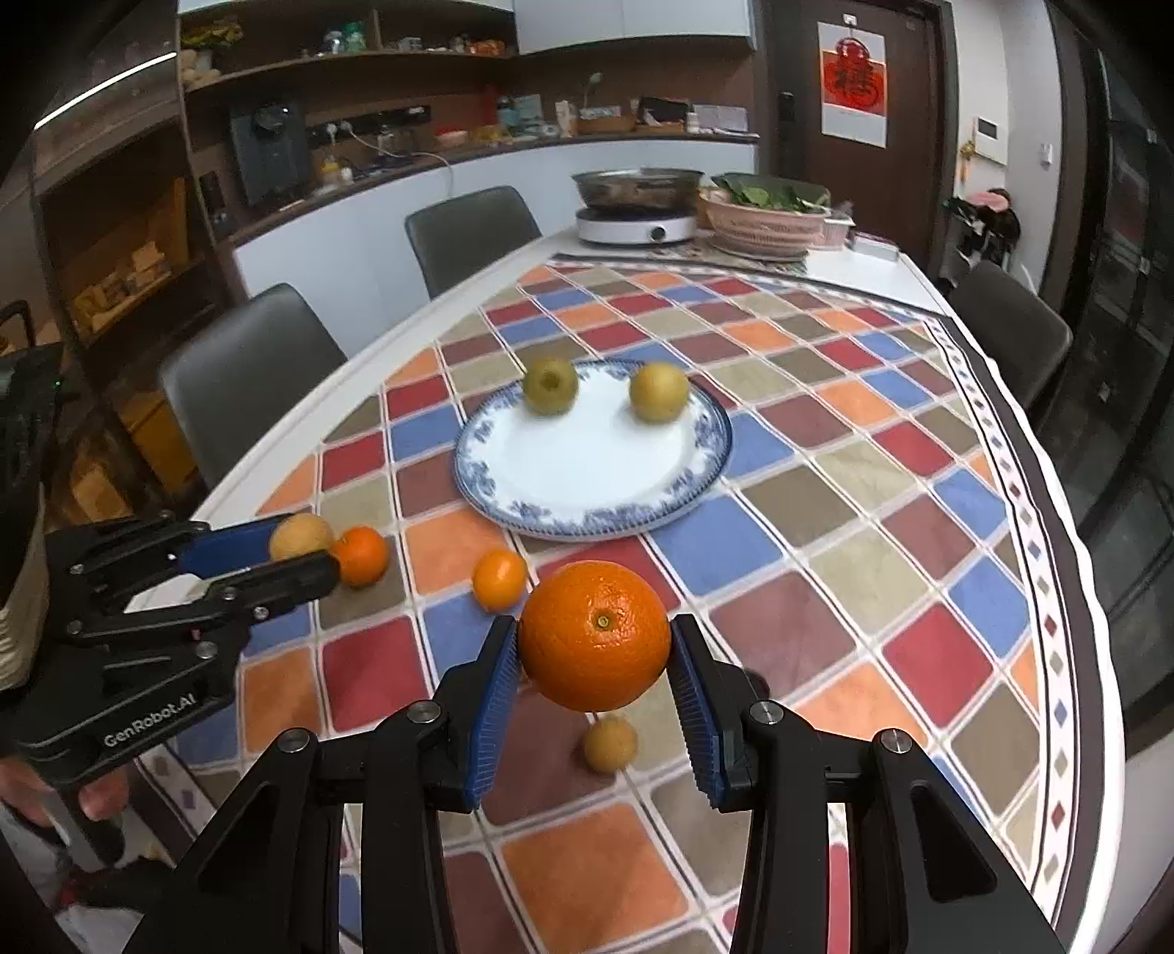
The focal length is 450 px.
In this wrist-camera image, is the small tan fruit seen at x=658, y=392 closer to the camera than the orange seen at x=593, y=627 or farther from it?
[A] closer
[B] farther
[B]
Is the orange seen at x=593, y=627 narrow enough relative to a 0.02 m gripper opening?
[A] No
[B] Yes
[A]
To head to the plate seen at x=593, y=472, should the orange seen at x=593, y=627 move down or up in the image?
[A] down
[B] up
[B]
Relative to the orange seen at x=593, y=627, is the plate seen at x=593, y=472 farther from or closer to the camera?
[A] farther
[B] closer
[A]
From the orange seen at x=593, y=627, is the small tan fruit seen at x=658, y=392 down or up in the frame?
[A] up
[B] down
[A]
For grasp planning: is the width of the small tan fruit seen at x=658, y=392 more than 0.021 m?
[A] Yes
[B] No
[A]
